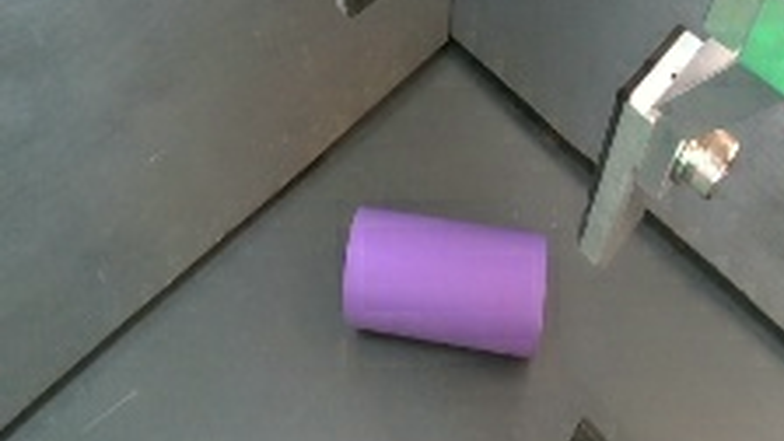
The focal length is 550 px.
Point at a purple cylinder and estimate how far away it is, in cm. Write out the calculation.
Location: (407, 274)
Edge pixels: (344, 266), (545, 297)
Apparent size = sqrt((545 - 344)**2 + (297 - 266)**2) = 203 px
Actual size ~ 10.0 cm
Depth = focal length * actual size / apparent size = 550 * 10.0 / 203 = 27.1 cm
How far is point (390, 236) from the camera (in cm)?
28.0
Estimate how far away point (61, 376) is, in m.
0.291
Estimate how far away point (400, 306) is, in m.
0.275
